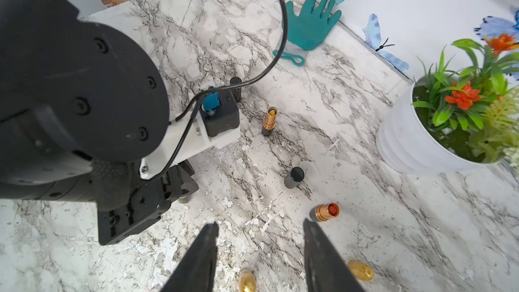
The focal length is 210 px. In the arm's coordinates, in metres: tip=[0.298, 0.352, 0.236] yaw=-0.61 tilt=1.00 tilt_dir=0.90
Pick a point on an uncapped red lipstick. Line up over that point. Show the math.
Uncapped red lipstick: pixel (325, 211)
Spot straight below the gripper: (239, 246)
Offset right in the picture ≈ 0.102 m
Offset up in the picture ≈ 0.035 m
Picture right, in the arm's axes = (cos(yaw), sin(yaw)) = (cos(-0.61), sin(-0.61)) = (0.820, -0.573)
Picture up, in the arm's axes = (-sin(yaw), cos(yaw)) = (0.573, 0.820)
Move = offset right × picture right + offset up × picture up = 0.102 × (0.820, -0.573) + 0.035 × (0.573, 0.820) = (0.104, -0.030) m
Goal = tip + move = (0.298, 0.352) + (0.104, -0.030) = (0.402, 0.322) m
Distance to move = √(0.104² + (-0.030)²) = 0.108 m
Lined up before moving (within 0.02 m)? 0.108 ≥ 0.02, so no
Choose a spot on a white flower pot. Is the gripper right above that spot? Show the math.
White flower pot: pixel (416, 141)
Spot straight below the gripper: (239, 246)
Offset right in the picture ≈ 0.219 m
Offset up in the picture ≈ 0.111 m
Picture right, in the arm's axes = (cos(yaw), sin(yaw)) = (cos(-0.61), sin(-0.61)) = (0.820, -0.573)
Picture up, in the arm's axes = (-sin(yaw), cos(yaw)) = (0.573, 0.820)
Move = offset right × picture right + offset up × picture up = 0.219 × (0.820, -0.573) + 0.111 × (0.573, 0.820) = (0.243, -0.034) m
Goal = tip + move = (0.298, 0.352) + (0.243, -0.034) = (0.541, 0.318) m
Distance to move = √(0.243² + (-0.034)²) = 0.245 m
Lined up (within 0.02 m)? 0.245 ≥ 0.02, so no
